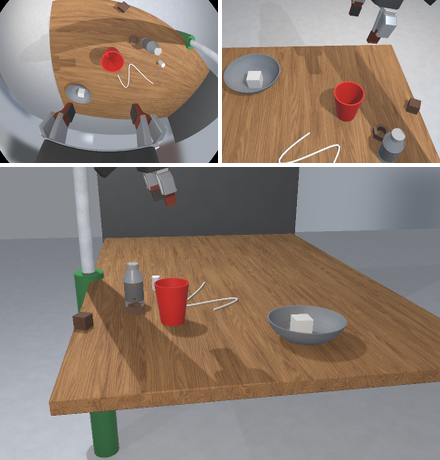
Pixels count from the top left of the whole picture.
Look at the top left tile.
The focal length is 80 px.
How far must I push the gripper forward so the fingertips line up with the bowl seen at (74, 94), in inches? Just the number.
13.2

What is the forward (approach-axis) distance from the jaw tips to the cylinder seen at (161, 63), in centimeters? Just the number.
24.5

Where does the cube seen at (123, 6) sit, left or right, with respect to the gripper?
right

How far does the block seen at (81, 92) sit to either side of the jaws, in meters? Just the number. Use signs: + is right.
-0.150

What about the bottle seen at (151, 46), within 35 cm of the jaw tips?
yes

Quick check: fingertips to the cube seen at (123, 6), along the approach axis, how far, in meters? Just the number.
0.189

